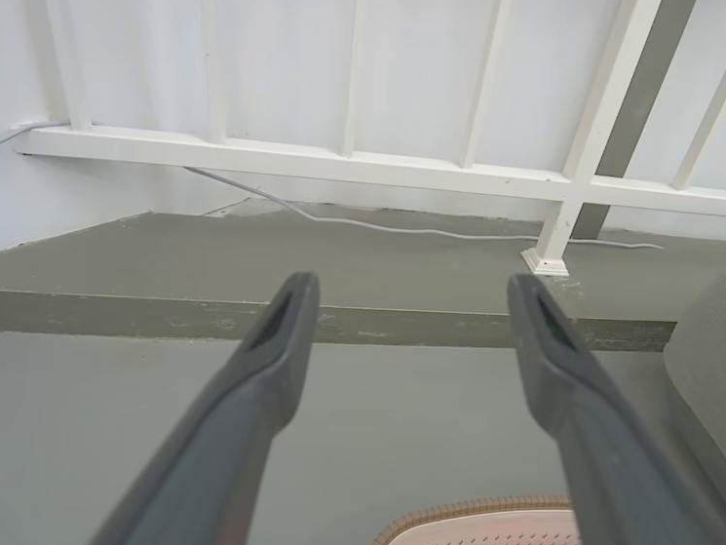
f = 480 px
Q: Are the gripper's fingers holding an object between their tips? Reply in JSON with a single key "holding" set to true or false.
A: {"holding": false}
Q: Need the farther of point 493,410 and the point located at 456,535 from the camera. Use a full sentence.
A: Between the point located at 456,535 and point 493,410, the one that lies farther from the camera is point 493,410.
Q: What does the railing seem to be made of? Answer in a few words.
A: White-painted metal
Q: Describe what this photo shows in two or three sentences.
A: Two dark grey gripper fingers reach over a smooth grey surface, with a raised grey ledge beyond them. A white railing with upright bars stands along the ledge in front of a white wall, and a thin pale cable runs behind it. At the bottom edge is part of a pinkish item with a brown stitched-looking rim, and a rounded grey shape is partly visible on the right.
